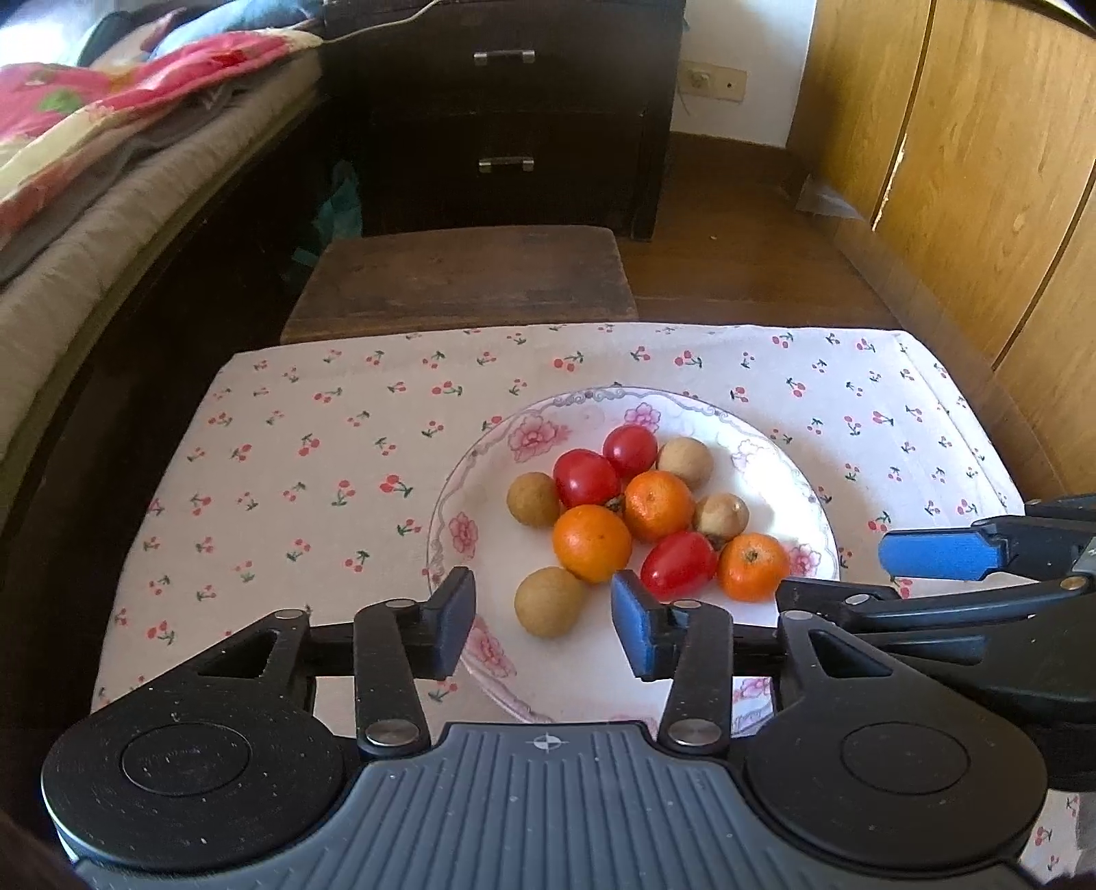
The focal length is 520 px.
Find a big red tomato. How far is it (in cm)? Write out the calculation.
Pixel: (583, 477)
Edges: (555, 480), (617, 474)
Size in the image = √((617 - 555)² + (480 - 474)²) = 62 px
Physical size ≈ 3.0 cm
Distance = focal length · physical size / size in the image = 520 · 3.0 / 62 = 25.2 cm
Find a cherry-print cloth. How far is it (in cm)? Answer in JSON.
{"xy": [302, 483], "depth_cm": 27.2}
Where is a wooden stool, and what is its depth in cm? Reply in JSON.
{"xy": [439, 279], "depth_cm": 39.7}
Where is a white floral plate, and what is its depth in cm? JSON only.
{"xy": [576, 678], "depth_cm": 20.4}
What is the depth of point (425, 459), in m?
0.287
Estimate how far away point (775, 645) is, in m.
0.091
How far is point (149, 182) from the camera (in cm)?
27.0
